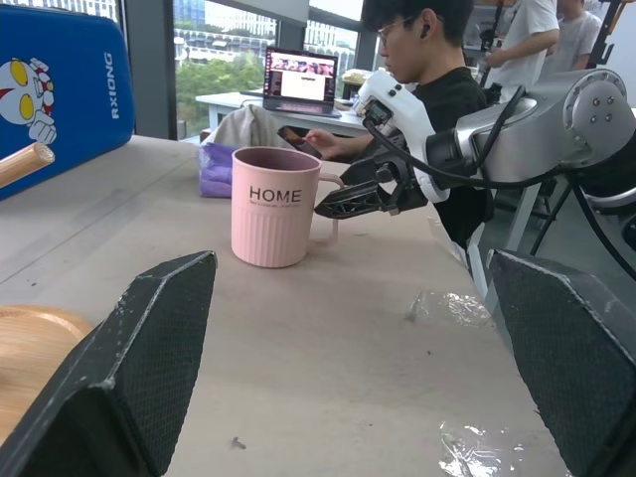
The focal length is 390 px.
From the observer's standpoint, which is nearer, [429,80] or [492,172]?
[492,172]

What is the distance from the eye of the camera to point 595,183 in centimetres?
28.8

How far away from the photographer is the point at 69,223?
36.8cm

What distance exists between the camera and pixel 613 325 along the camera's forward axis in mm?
62

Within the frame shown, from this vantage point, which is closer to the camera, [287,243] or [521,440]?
[521,440]

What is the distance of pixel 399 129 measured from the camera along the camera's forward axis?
30.3 cm

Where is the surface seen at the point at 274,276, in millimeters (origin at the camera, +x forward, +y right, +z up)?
(330, -40, -32)

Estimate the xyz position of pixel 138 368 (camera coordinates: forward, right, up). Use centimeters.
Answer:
(6.1, -2.9, -2.1)

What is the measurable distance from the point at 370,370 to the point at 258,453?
0.090 m

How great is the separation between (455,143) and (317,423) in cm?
21.3

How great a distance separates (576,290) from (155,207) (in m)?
0.425

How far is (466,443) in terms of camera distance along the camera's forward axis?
0.210 metres

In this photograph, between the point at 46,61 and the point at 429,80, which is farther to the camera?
the point at 429,80

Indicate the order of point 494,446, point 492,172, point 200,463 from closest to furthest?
point 200,463
point 494,446
point 492,172

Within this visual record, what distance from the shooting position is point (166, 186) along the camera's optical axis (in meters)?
0.485

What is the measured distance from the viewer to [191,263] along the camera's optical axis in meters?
0.084

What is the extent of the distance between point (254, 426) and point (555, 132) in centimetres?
26.2

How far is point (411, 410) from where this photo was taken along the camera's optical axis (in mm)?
225

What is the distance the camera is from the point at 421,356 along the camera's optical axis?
26.8cm

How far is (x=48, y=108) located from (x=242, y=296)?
31.3 centimetres

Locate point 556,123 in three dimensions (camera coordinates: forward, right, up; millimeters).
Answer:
(257, 156, 76)

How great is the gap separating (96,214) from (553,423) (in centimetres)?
42.4

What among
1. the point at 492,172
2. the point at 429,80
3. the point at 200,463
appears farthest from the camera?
the point at 429,80
